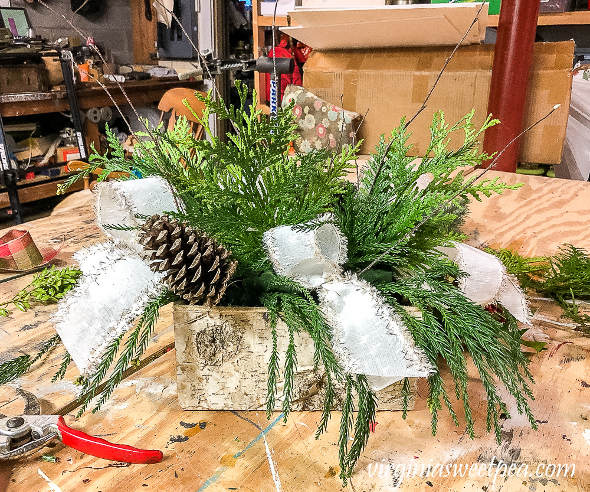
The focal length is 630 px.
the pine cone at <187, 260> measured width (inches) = 3
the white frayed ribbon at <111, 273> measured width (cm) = 11
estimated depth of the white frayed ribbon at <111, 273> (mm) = 785
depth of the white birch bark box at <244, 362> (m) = 0.82
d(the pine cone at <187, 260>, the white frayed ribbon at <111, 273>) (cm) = 12
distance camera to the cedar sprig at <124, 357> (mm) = 749
